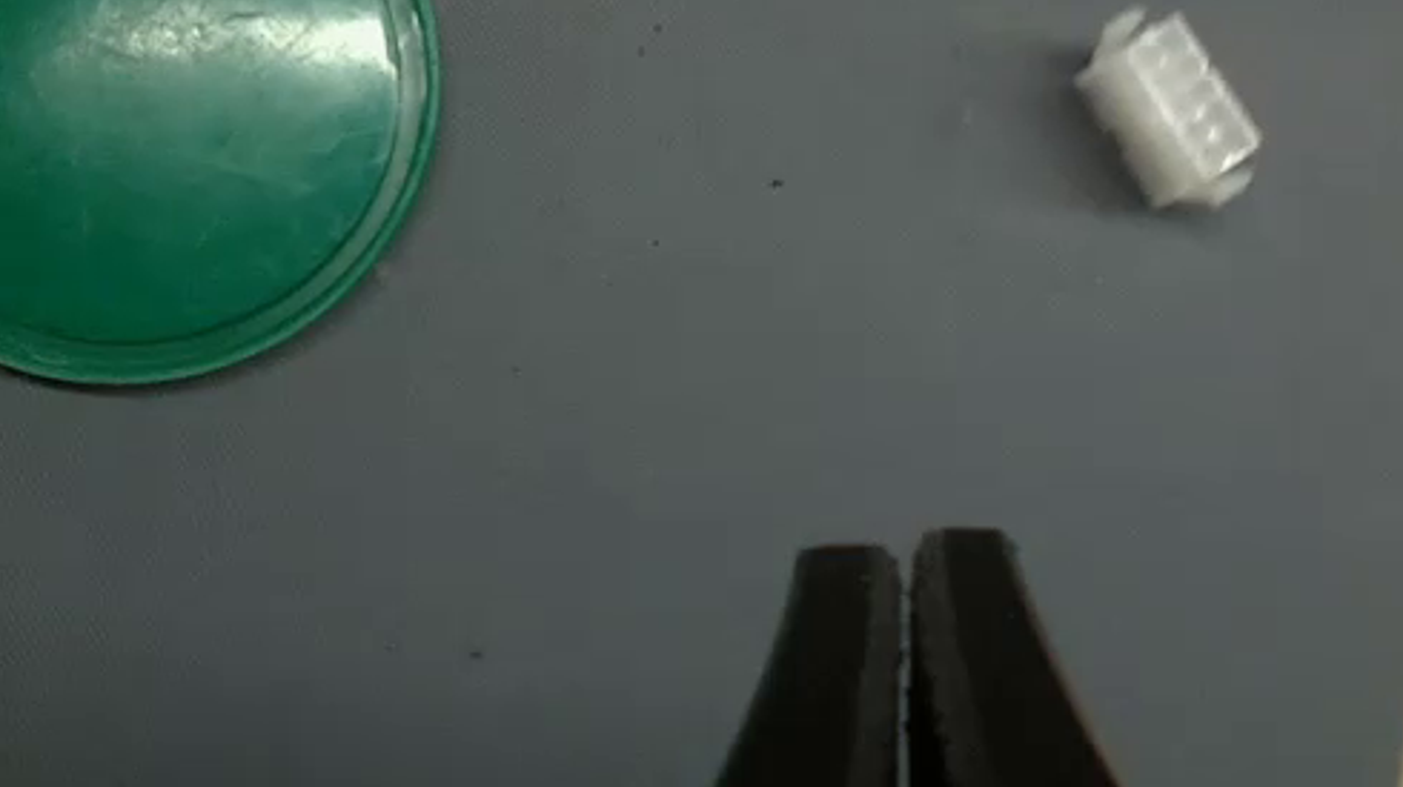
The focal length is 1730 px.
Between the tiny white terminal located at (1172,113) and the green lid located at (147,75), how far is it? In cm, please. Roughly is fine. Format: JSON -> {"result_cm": 15}
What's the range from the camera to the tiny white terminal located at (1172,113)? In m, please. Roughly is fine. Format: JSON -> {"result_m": 0.25}
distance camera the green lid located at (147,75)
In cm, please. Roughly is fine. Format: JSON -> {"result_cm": 25}
